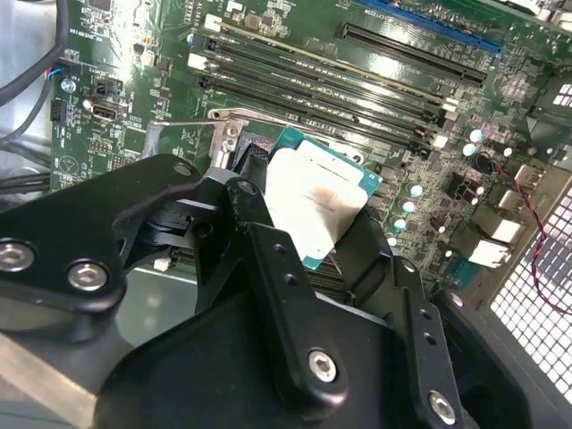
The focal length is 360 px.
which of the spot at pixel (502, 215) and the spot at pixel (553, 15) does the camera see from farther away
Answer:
The more distant is the spot at pixel (502, 215).
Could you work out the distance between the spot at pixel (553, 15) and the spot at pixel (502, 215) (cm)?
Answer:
The distance is about 12.4 centimetres.
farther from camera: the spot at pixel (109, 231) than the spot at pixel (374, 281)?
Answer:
no
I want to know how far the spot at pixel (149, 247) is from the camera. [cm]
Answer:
Estimated at 10.1 centimetres.
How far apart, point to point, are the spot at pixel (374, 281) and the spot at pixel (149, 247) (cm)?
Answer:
Roughly 7.7 centimetres.
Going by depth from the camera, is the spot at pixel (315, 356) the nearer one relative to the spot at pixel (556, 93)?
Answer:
yes
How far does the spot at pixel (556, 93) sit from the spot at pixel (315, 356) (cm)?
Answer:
Around 23.3 centimetres.
